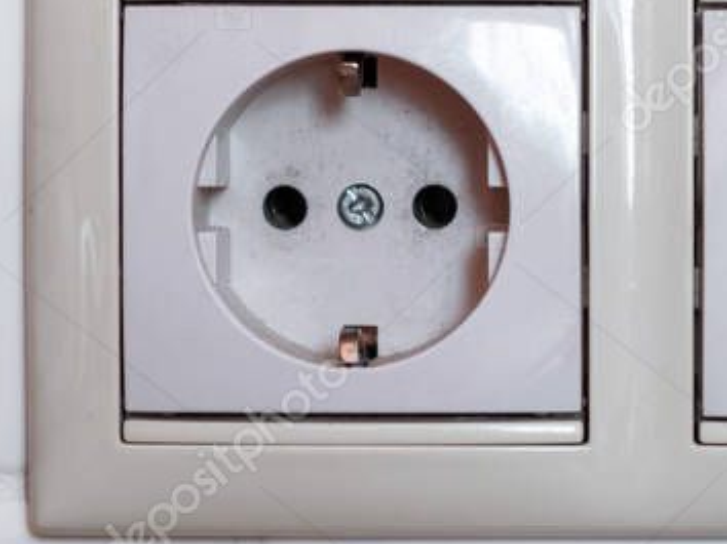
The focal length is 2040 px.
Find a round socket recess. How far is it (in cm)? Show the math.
Position in the image: (352, 208)
Endpoints: (196, 187), (506, 230)
Apparent span = √((506 - 196)² + (230 - 187)²) = 313 px
Real span ≈ 4.0 cm
Depth = focal length × real span / apparent span = 2040 × 4.0 / 313 = 26.1 cm
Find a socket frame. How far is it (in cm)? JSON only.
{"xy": [623, 202], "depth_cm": 25.0}
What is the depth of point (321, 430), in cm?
25.2
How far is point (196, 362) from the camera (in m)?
0.25
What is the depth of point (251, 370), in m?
0.25
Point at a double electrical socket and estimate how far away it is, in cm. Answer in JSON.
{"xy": [600, 204], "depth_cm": 25.0}
